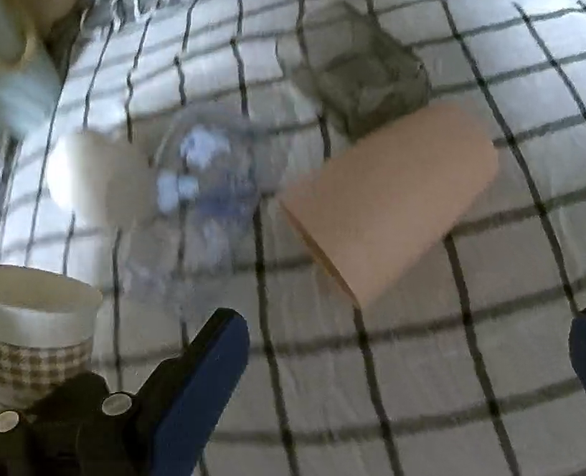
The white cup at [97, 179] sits 29.0 cm from the camera.
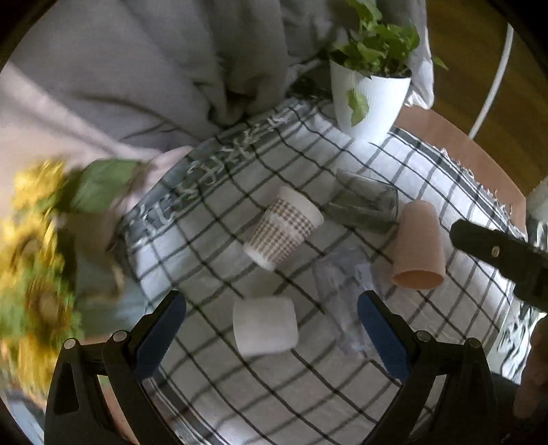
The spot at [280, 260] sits 25.8 cm from the camera.
